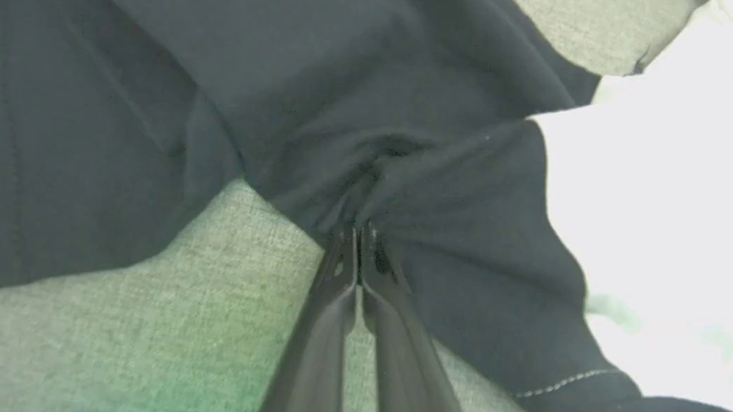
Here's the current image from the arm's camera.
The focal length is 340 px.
Query: What's the distance to the point at [103, 253] from the camera position?
Result: roughly 8.9 cm
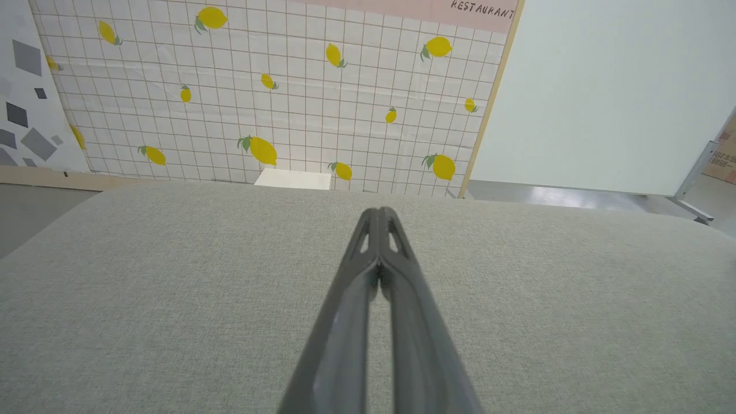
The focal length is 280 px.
Query: What's the distance to the point at [164, 384] from the camera position?
Result: roughly 17.6 cm
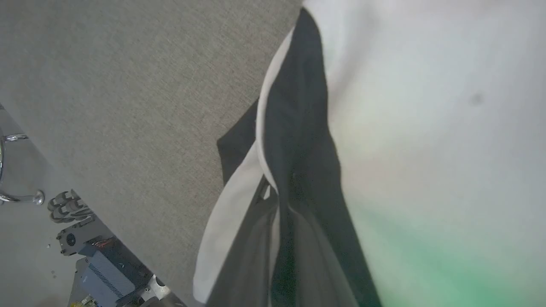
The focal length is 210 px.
Query: What's the distance to the point at [193, 89] from the camera position?
Result: roughly 12.6 cm
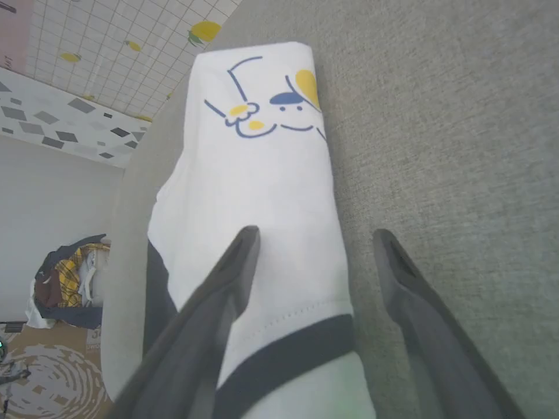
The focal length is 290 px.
Query: What's the distance to the point at [62, 202] from the camera position?
Result: roughly 153.4 cm
